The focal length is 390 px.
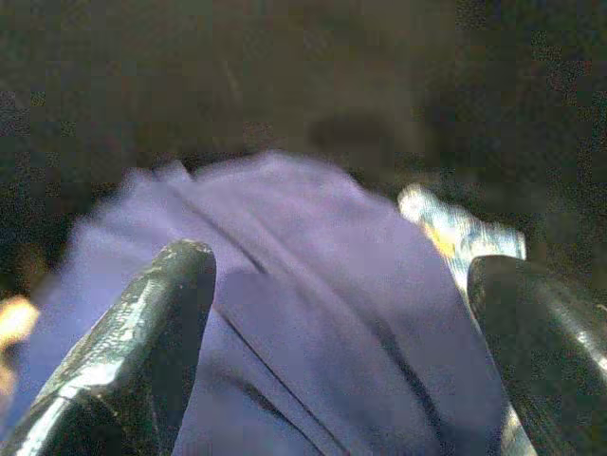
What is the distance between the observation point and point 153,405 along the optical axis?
63mm

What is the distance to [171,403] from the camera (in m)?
0.07

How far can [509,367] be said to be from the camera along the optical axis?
0.08m

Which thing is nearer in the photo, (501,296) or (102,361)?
(102,361)

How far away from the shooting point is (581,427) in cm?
6.1

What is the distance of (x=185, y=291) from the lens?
76 mm

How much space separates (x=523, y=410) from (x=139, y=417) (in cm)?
7.1

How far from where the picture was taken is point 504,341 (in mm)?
80

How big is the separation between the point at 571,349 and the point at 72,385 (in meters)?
0.08

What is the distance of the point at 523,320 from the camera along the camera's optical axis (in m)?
0.08

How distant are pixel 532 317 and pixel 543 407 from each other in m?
0.02

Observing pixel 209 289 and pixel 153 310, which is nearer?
pixel 153 310

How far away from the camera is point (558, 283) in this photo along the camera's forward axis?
78 mm

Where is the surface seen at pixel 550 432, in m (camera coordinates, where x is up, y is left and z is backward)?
(-0.036, -0.043, -0.068)

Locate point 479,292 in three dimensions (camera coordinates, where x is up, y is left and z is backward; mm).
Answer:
(-16, -44, -98)

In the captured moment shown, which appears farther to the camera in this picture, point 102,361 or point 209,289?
point 209,289

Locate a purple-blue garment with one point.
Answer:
(313, 322)
